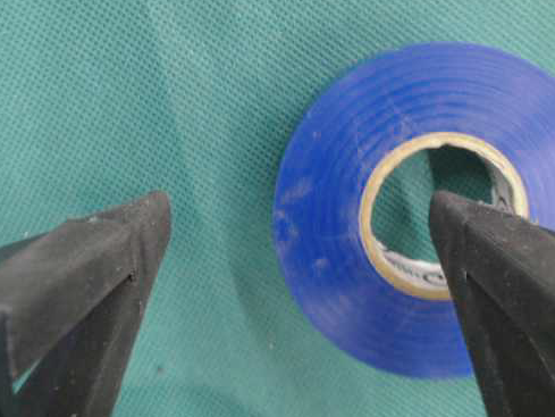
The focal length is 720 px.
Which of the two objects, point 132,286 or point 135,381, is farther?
point 135,381

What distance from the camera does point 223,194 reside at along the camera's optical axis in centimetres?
17.6

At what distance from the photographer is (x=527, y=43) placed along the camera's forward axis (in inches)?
6.61

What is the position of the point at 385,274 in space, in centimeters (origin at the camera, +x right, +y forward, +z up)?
(2.4, 16.0, -1.5)

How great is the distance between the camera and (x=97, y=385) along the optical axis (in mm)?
130

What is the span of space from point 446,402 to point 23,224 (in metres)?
0.115

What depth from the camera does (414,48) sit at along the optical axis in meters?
0.152

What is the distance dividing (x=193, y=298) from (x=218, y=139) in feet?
0.132

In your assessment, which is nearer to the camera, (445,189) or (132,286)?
(132,286)

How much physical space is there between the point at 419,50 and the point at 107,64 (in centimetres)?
7.3

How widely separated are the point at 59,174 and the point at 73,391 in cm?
6.3

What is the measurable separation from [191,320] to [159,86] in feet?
0.191

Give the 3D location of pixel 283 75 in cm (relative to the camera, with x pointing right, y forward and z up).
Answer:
(0.1, 17.0, 3.1)

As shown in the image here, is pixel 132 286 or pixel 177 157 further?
pixel 177 157

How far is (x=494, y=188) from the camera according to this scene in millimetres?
167

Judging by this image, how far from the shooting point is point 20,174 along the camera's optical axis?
0.575 ft

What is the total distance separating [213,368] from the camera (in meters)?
0.185

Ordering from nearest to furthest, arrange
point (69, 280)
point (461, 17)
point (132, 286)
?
point (69, 280) → point (132, 286) → point (461, 17)

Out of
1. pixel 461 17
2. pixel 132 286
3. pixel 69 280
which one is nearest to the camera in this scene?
pixel 69 280

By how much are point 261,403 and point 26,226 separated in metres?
0.074

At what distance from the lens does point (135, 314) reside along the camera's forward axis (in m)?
0.147

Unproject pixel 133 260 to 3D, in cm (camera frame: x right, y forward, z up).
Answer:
(-2.8, 14.3, -1.0)

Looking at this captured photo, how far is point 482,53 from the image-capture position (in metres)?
0.152
